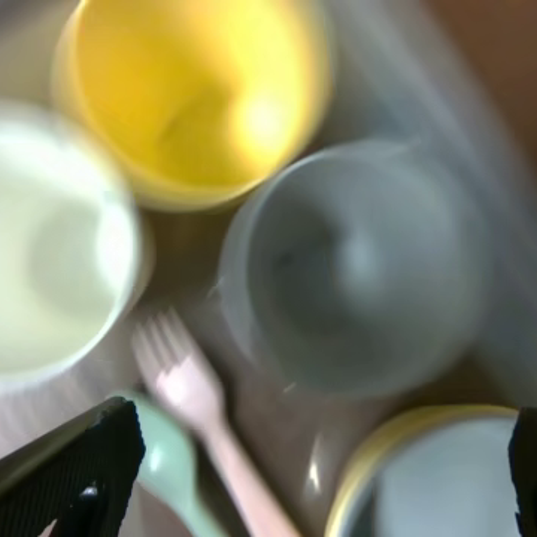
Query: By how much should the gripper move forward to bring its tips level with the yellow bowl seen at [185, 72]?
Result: Ignoring sideways offset, the yellow bowl seen at [185, 72] is ahead of the fingertips along the tool axis by 0.126 meters.
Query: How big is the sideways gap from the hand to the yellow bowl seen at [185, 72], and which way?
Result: The sideways correction needed to align the end effector with the yellow bowl seen at [185, 72] is 0.052 meters left.
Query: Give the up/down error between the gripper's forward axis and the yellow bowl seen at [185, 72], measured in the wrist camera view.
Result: Measured in the wrist cam image, the yellow bowl seen at [185, 72]'s vertical distance from the end effector's aim line is 0.062 meters up.
